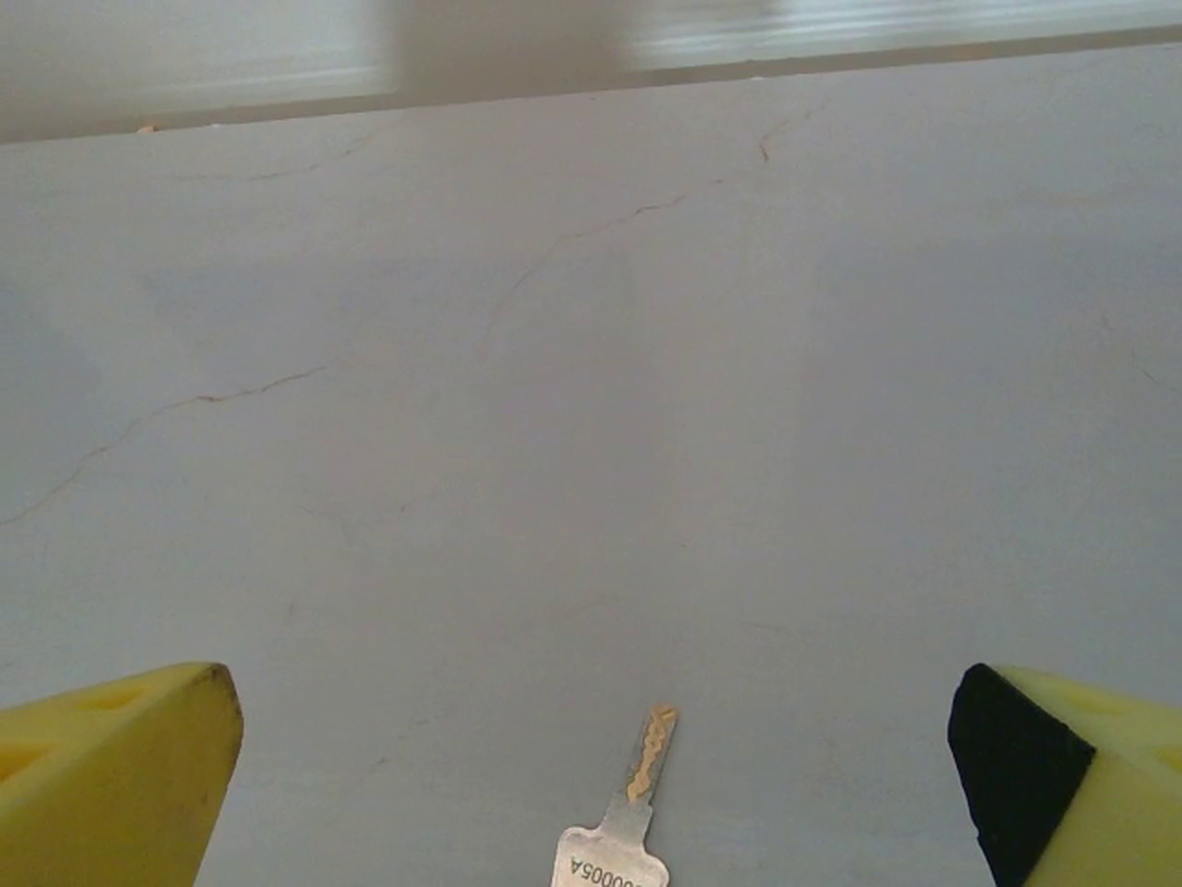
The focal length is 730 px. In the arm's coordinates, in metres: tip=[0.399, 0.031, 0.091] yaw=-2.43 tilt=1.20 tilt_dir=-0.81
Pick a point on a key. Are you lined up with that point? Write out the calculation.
Key: at (610, 858)
Spot straight below the gripper: (646, 849)
Error right in the image: about -0.008 m
Error up in the image: about -0.001 m
Image right, in the arm's axes = (cos(yaw), sin(yaw)) = (cos(-2.43), sin(-2.43)) = (-0.757, -0.653)
Image up, in the arm's axes = (-sin(yaw), cos(yaw)) = (0.653, -0.757)
Move = error right * image right + error up * image up = -0.008 * (-0.757, -0.653) + (-0.001) * (0.653, -0.757) = (0.005, 0.006) m
Target = tip + move = (0.399, 0.031) + (0.005, 0.006) = (0.404, 0.037) m
Distance to move = sqrt(0.005^2 + 0.006^2) = 0.008 m
Lined up (within 0.02 m)? 0.008 < 0.02, so yes
